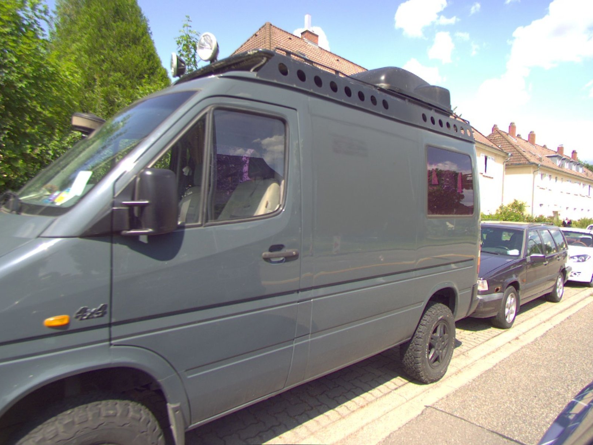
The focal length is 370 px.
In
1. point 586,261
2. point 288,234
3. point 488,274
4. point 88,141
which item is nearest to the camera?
point 288,234

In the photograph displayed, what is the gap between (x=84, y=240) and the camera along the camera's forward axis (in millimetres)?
1501

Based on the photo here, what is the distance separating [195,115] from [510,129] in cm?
4484

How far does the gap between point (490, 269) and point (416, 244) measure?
2.68 m

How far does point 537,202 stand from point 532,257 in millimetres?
34935

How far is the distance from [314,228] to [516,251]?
19.5ft

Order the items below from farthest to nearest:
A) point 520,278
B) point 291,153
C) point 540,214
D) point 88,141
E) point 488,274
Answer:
point 540,214 → point 520,278 → point 488,274 → point 88,141 → point 291,153

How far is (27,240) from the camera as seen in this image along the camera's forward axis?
4.73 ft

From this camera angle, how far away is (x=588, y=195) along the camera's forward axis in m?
44.7

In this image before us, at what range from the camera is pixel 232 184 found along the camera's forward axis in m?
1.73

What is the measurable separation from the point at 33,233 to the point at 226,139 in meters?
0.89

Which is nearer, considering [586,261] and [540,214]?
[586,261]

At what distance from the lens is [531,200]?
34.4 metres

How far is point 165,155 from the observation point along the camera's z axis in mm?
1675

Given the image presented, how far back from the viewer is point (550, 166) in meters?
36.3

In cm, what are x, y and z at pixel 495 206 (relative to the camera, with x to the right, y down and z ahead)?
(1506, -117, 2816)

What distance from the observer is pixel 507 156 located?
29.5 meters

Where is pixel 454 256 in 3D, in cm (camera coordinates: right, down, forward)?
(151, 31, 357)

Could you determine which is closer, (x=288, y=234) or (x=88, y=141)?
(x=288, y=234)

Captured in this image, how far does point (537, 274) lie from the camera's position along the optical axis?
5845 millimetres

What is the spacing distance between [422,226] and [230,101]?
6.50ft

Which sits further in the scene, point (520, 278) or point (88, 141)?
point (520, 278)

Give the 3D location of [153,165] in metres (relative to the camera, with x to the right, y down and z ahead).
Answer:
(-0.66, -0.25, 1.69)
